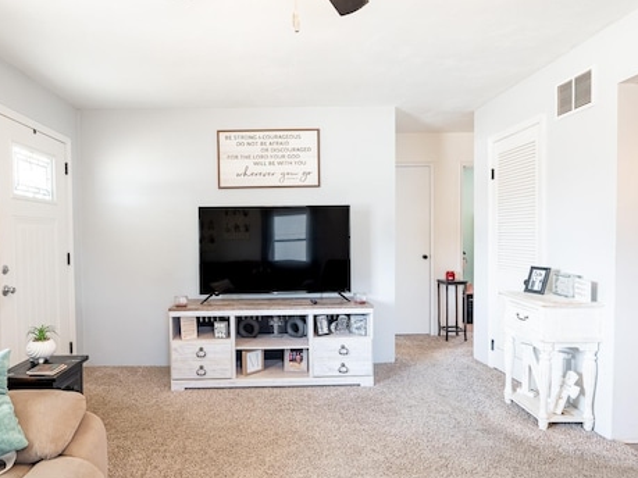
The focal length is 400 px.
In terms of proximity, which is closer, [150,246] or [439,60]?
[439,60]

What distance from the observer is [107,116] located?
3.39m

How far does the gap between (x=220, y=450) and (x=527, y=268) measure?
8.34 ft

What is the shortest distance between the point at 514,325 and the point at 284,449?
1704 millimetres

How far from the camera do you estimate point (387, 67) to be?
9.30 ft

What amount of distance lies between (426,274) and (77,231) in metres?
3.72

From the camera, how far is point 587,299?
2519mm

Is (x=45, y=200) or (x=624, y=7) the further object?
(x=45, y=200)

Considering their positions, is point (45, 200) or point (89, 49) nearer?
point (89, 49)

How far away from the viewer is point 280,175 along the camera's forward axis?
11.6ft

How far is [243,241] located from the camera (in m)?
3.24

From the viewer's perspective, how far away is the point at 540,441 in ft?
7.82

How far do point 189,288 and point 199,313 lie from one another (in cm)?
61

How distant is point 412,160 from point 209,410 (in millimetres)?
3489

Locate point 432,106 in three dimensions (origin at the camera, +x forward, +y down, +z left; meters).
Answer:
(3.76, -1.19, -1.00)

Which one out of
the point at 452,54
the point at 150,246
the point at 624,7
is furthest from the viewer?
the point at 150,246

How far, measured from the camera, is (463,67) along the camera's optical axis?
9.59 feet

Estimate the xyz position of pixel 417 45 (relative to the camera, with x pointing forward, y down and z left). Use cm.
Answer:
(254, -118, -58)

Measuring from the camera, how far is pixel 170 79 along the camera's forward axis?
2.83 metres

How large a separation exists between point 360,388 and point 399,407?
40 cm

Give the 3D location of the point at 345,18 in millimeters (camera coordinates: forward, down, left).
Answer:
(2179, -1177, -128)

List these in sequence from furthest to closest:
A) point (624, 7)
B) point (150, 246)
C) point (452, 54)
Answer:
point (150, 246), point (452, 54), point (624, 7)

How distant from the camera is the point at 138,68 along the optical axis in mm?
2609
